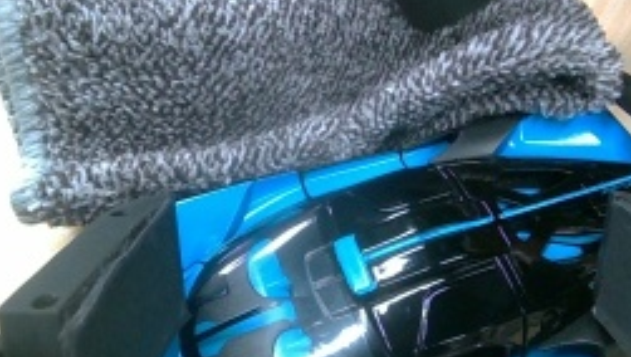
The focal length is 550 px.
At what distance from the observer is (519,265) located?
10.1 cm

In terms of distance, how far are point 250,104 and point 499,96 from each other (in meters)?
0.058

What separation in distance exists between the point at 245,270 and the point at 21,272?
6.1 centimetres

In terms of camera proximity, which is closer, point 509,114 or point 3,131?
point 509,114

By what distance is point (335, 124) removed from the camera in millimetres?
127

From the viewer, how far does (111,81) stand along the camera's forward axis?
11.8cm

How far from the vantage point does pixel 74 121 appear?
0.387 feet

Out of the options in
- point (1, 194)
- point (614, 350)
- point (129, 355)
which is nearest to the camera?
point (129, 355)

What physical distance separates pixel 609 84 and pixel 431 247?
0.061m

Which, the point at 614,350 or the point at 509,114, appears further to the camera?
the point at 509,114

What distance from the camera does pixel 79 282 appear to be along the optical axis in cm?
6.5

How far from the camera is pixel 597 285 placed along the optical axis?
88 millimetres

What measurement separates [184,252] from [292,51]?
0.162 ft

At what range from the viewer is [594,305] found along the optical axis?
96mm

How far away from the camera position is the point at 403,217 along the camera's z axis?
0.353ft

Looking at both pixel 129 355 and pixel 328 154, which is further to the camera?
pixel 328 154

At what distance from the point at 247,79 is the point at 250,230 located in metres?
0.034

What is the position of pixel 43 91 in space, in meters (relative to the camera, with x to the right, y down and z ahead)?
(-0.056, -0.018, 0.115)

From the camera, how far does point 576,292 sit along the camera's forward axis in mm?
100

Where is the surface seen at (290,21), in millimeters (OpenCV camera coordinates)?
(-5, -34, 120)

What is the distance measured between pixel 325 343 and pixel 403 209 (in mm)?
31

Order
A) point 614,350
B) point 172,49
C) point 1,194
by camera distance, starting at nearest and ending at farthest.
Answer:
1. point 614,350
2. point 172,49
3. point 1,194

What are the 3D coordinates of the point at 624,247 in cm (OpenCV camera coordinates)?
(4.6, 1.0, 7.9)
